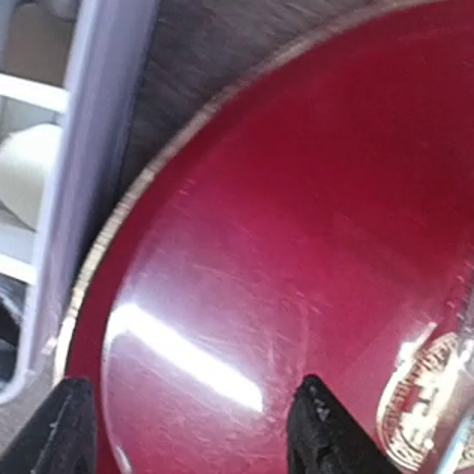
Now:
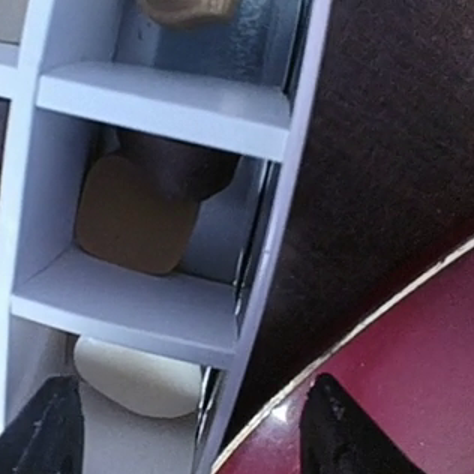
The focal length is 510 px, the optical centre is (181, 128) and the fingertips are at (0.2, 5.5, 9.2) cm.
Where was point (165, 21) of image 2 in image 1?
out of view
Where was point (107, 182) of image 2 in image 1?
[23, 22]
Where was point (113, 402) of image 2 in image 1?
[15, 217]
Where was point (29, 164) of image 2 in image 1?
out of view
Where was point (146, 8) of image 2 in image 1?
out of view
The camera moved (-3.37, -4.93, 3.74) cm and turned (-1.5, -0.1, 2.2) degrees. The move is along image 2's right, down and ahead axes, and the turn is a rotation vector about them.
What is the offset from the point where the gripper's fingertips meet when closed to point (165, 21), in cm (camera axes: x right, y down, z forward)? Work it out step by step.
In image 1: out of view, so can't triangulate
Estimated depth ~ 10.9 cm
Right of the camera = (x - centre x) * depth / focal length = (165 - 181) * 10.9 / 510 = -0.3 cm
Down from the camera = (y - centre y) * depth / focal length = (21 - 128) * 10.9 / 510 = -2.3 cm
From the fingertips = (right, down, depth) - fingertips = (-0.3, -2.3, 10.9) - (0.2, 5.5, 9.2) = (-0.5, -7.8, 1.7) cm
Would closing now pinch that exact spot? no
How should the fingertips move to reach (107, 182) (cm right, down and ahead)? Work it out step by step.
In image 1: (23, 22)
Lens distortion: small
Without the rotation = (23, 22) rotated by (1.5, 0.1, -2.2) degrees = (19, 14)
Disparity in y = 14 - 182 = -168 px
Pixels from centre = 14 - 128 = -114 px
Depth = (focal length * move down - pixels from centre * move ahead) / disparity = (510 * (-4.93) - (-114) * 3.74) / (-168) = (-2514.3 - (-426.36)) / (-168) = -2087.94 / (-168) = 12.4 cm
Right of the camera = (x - centre x) * depth / focal length = (107 - 181) * 12.4 / 510 = -1.8 cm
Down from the camera = (y - centre y) * depth / focal length = (182 - 128) * 12.4 / 510 = 1.3 cm
From the fingertips = (right, down, depth) - fingertips = (-1.8, 1.3, 12.4) - (0.2, 5.5, 9.2) = (-2.0, -4.2, 3.2) cm
Would closing now pinch that exact spot? no
